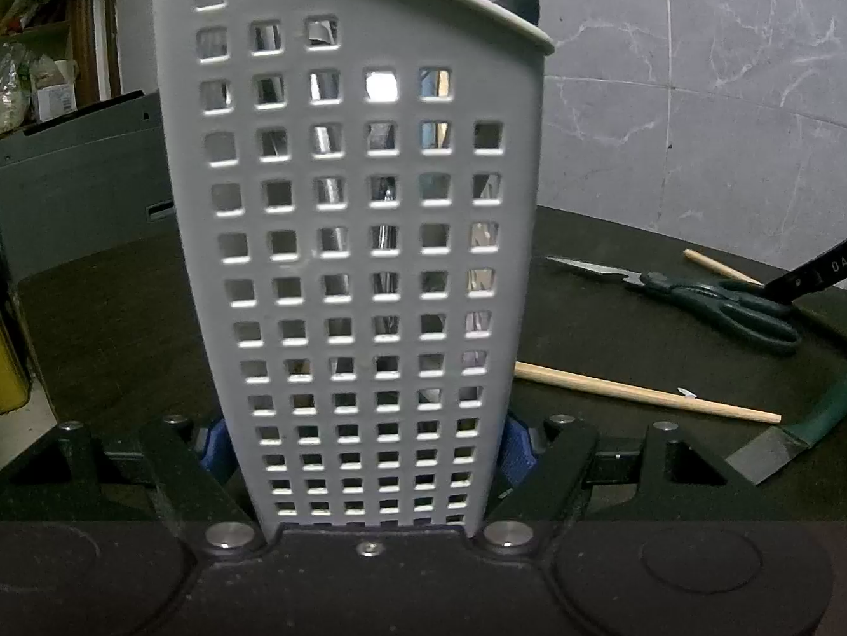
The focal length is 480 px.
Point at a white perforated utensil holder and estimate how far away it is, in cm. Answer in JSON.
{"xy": [359, 226], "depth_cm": 6.8}
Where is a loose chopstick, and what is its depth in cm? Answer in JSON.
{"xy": [645, 395], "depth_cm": 17.7}
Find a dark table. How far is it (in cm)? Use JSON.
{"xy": [111, 328], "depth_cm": 27.1}
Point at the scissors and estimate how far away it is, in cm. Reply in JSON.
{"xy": [715, 299], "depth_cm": 25.0}
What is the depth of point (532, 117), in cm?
6.2
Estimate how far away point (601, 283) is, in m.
0.30
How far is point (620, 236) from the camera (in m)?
0.39
